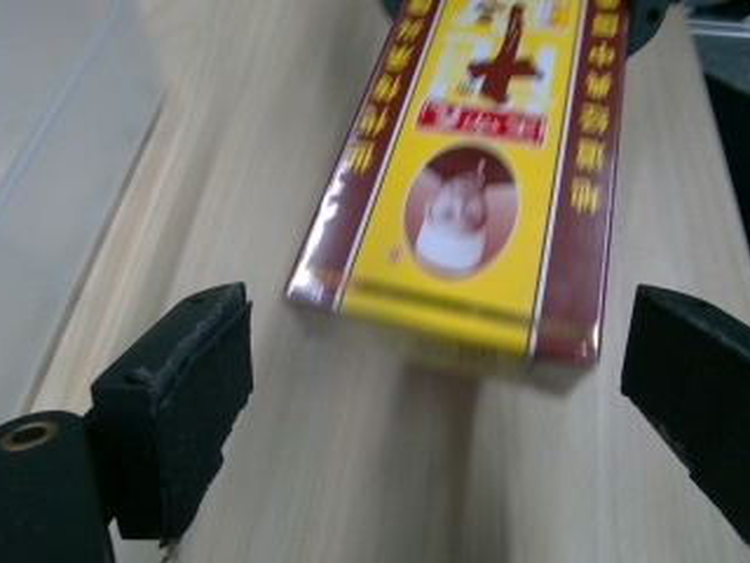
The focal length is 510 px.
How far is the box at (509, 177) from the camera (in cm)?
10.9
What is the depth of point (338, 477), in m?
0.145
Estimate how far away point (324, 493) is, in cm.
14.2
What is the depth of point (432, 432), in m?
0.150
